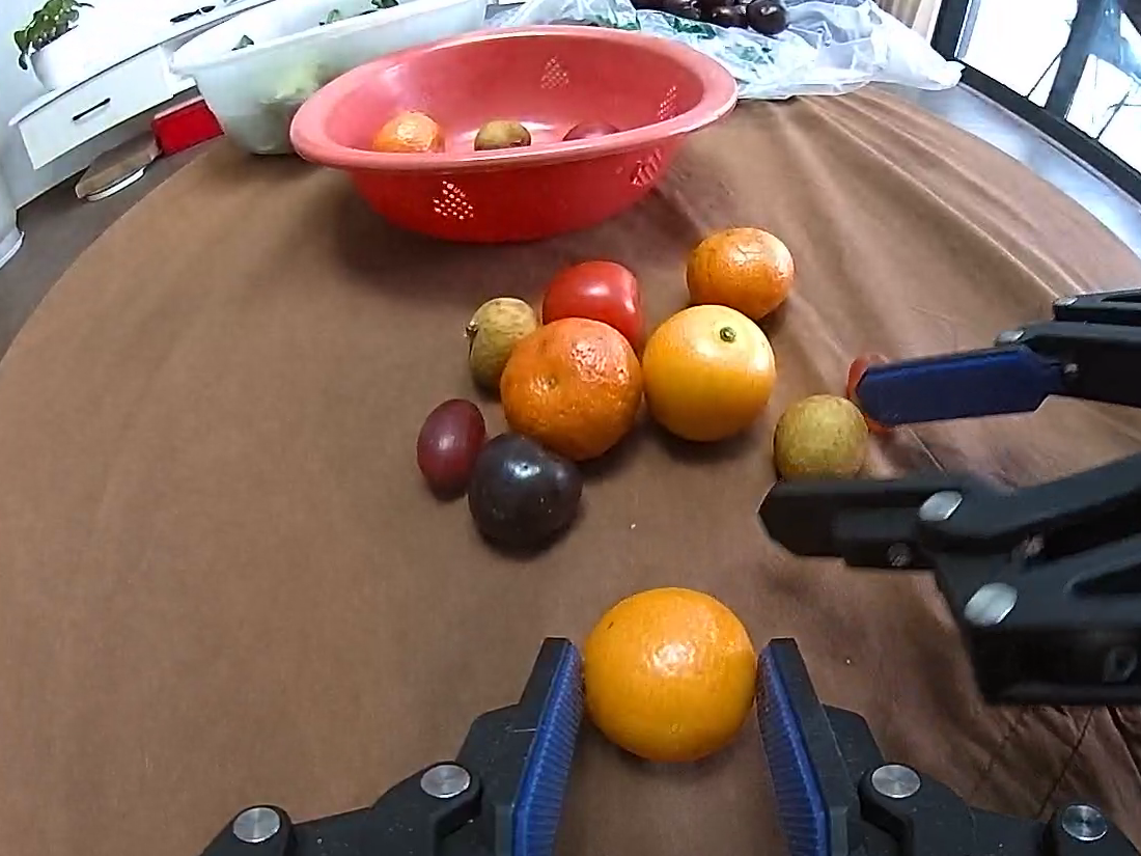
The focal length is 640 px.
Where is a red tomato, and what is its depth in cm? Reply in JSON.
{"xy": [602, 293], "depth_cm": 18.9}
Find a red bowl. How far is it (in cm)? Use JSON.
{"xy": [556, 77], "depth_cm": 29.9}
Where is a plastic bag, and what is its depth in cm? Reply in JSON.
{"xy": [867, 45], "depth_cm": 29.4}
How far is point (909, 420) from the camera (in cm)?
17.7
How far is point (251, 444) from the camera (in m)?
0.178
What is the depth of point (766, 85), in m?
0.323
